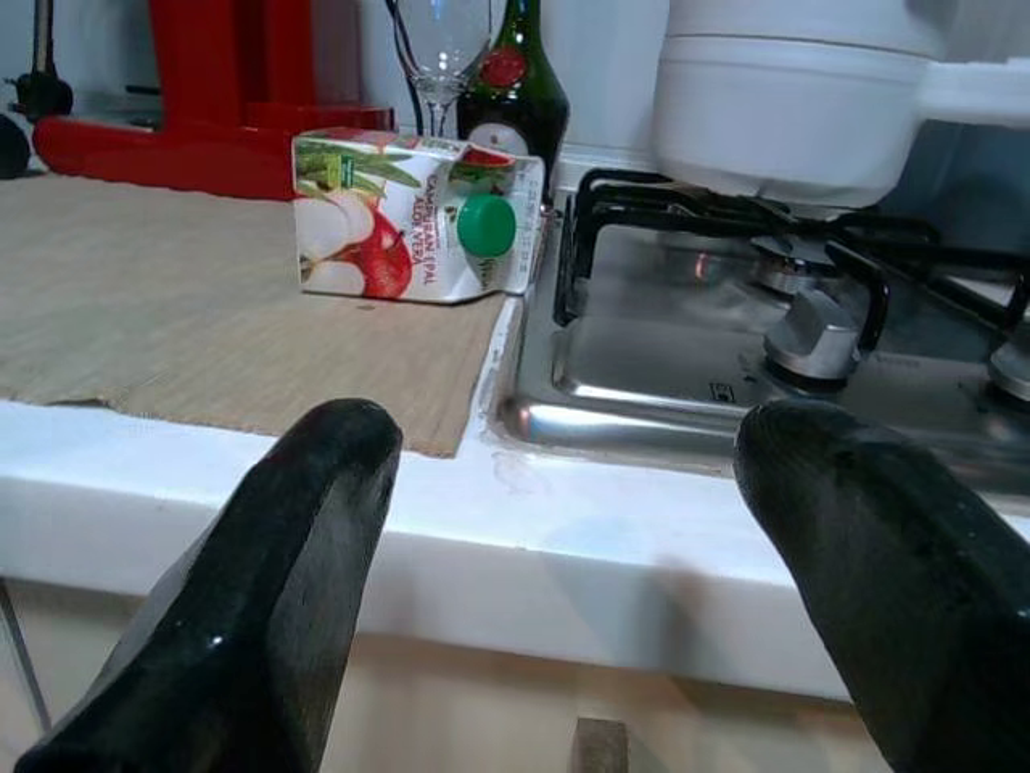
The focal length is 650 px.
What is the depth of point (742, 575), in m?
0.154
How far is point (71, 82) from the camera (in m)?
0.666
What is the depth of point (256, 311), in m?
0.271
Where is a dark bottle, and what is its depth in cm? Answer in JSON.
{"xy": [515, 90], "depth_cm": 54.1}
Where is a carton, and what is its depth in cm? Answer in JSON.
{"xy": [401, 216], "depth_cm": 28.3}
